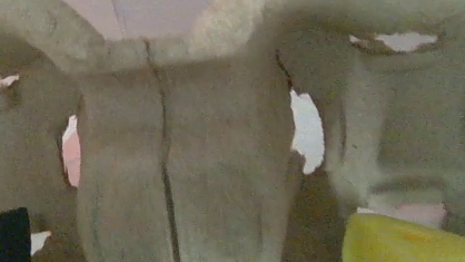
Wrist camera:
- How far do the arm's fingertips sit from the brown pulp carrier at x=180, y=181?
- About 0.030 m from the brown pulp carrier at x=180, y=181.
